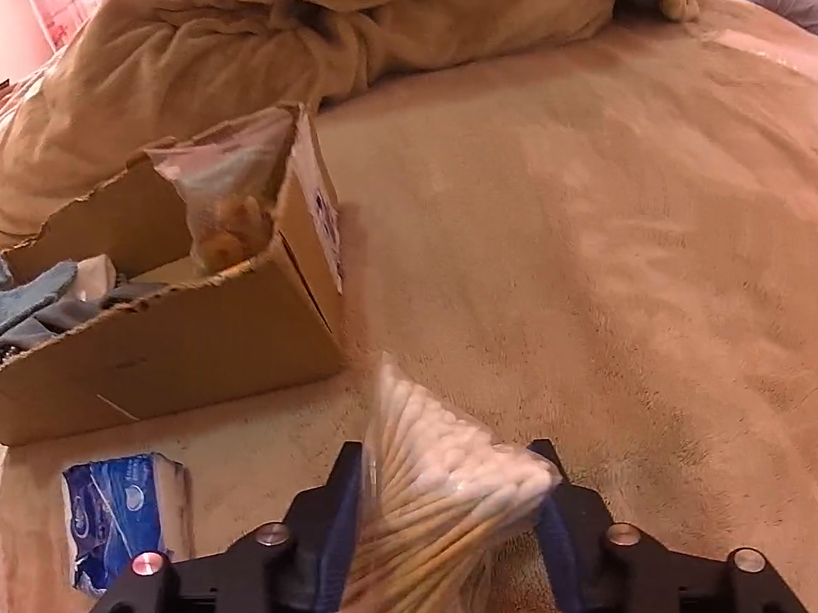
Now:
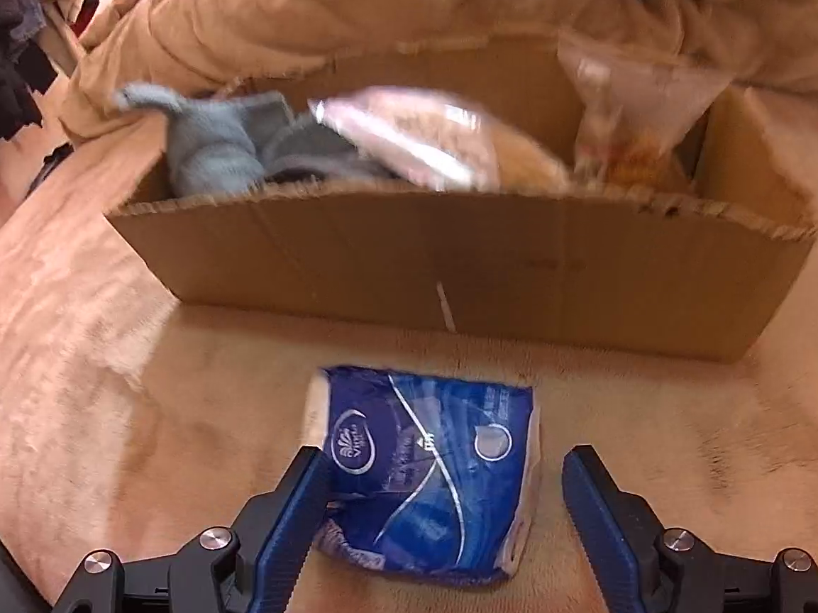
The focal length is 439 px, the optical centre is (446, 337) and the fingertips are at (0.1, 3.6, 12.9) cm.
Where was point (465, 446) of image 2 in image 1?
[122, 504]
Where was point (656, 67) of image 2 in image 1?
[223, 141]
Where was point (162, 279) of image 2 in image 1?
out of view
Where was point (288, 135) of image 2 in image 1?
[6, 308]
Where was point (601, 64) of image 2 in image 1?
[174, 164]
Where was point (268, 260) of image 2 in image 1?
[19, 408]
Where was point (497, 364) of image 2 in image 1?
[164, 436]
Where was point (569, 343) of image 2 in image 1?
[211, 402]
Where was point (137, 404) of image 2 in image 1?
[2, 531]
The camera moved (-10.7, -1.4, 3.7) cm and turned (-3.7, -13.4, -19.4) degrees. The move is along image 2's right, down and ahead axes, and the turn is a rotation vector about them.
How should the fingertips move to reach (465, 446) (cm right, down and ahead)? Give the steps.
Match in image 1: (122, 504)
Lens distortion: too large to triangulate
Estimated depth ≈ 11.5 cm
Right of the camera = (x - centre x) * depth / focal length = (465 - 446) * 11.5 / 439 = 0.5 cm
Down from the camera = (y - centre y) * depth / focal length = (446 - 337) * 11.5 / 439 = 2.9 cm
From the fingertips = (right, down, depth) - fingertips = (0.5, 2.9, 11.5) - (0.1, 3.6, 12.9) = (0.4, -0.7, -1.4) cm
If I closed now, would that point be between the fingertips? maybe
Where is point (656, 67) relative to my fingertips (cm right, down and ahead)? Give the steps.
Match in image 1: (223, 141)
Lens distortion: too large to triangulate
Estimated depth ≈ 13.8 cm
Right of the camera ≈ 8.5 cm
Down from the camera ≈ -10.9 cm
From the fingertips = (right, down, depth) - fingertips = (8.5, -10.9, 13.8) - (0.1, 3.6, 12.9) = (8.4, -14.5, 0.9) cm
If I closed now, would that point be between the fingertips? no
